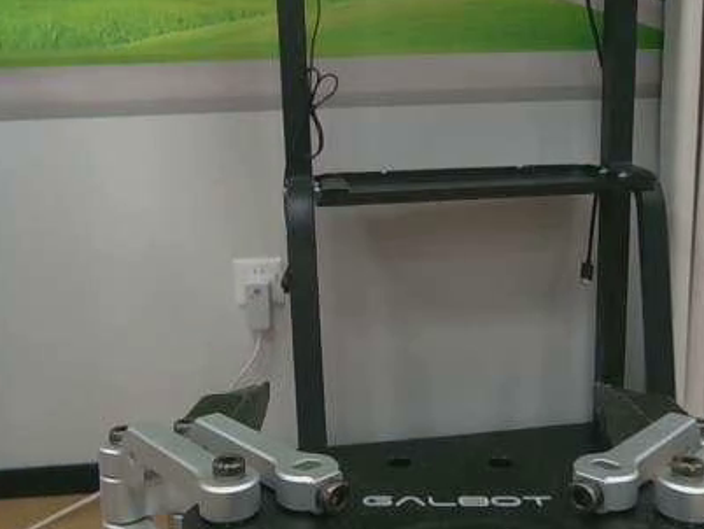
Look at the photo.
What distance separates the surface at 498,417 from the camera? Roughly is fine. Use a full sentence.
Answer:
From the lens, the surface at 498,417 is about 4 feet away.
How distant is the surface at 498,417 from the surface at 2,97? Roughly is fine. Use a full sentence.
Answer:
The surface at 2,97 and the surface at 498,417 are 3 feet apart.
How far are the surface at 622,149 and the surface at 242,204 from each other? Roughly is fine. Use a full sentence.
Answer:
The 3D distance between the surface at 622,149 and the surface at 242,204 comes to 2 feet.
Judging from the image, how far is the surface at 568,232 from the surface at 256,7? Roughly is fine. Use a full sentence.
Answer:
The direct distance between the surface at 568,232 and the surface at 256,7 works out to 2 feet.
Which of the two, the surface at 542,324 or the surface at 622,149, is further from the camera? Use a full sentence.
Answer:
Depth comparison of the surface at 542,324 and the surface at 622,149: the farther is the surface at 542,324.
